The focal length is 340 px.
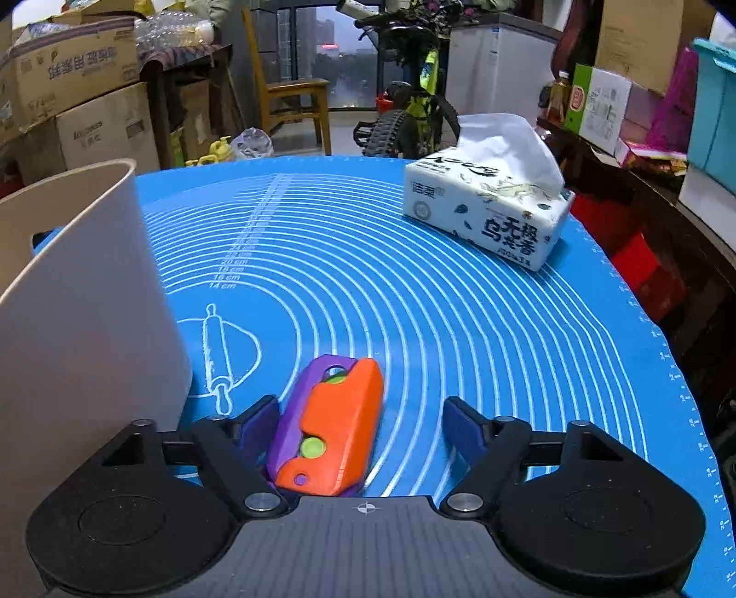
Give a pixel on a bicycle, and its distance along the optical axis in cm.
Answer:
(410,115), 57.1 cm

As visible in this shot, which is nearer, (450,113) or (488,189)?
(488,189)

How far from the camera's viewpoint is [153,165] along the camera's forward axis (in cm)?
88.4

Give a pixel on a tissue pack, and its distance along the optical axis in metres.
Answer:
(492,207), 0.238 metres

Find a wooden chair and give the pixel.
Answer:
(289, 96)

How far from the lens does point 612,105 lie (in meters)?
0.541

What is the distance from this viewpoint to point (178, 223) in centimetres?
30.3

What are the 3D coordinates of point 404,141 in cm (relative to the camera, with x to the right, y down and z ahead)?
(6.4, -32.2, 54.3)

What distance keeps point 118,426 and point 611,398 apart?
0.805 feet

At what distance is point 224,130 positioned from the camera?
1457mm

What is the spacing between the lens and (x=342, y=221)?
296 mm

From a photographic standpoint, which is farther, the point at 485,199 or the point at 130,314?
the point at 485,199

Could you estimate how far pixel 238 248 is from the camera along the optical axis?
266mm

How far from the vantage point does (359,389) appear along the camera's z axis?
150 millimetres

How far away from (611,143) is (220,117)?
1663mm

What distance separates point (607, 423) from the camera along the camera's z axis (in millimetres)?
155

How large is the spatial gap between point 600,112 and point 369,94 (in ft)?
8.178

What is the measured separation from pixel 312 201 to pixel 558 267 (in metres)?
0.239

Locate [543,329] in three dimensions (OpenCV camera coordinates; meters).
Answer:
(0.115, 0.003, 0.205)
